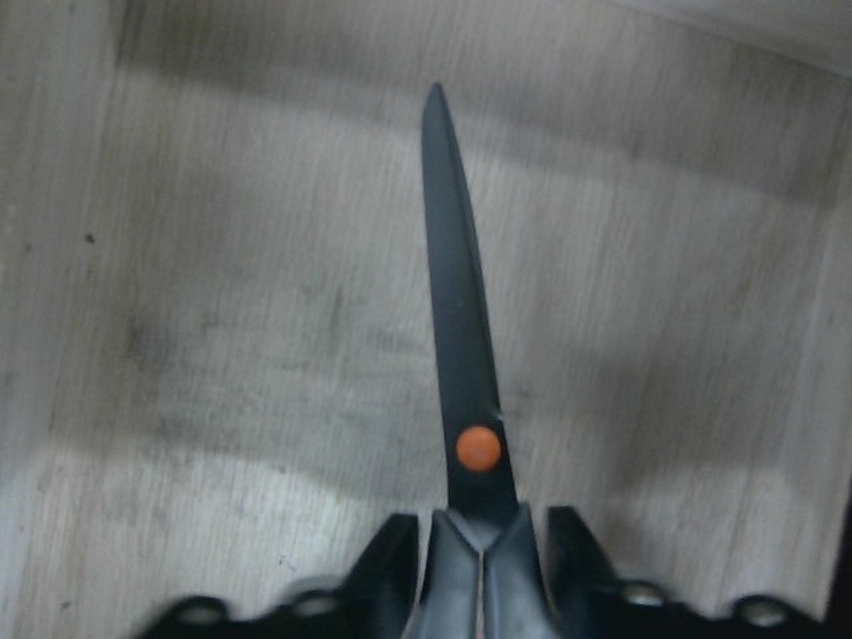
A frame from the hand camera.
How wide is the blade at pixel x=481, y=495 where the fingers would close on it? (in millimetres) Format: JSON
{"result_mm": 12}
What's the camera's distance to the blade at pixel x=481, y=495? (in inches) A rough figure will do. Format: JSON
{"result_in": 5}
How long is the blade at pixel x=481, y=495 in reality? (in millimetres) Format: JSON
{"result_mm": 103}
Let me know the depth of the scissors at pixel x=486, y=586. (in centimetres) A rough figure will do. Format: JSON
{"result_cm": 14}
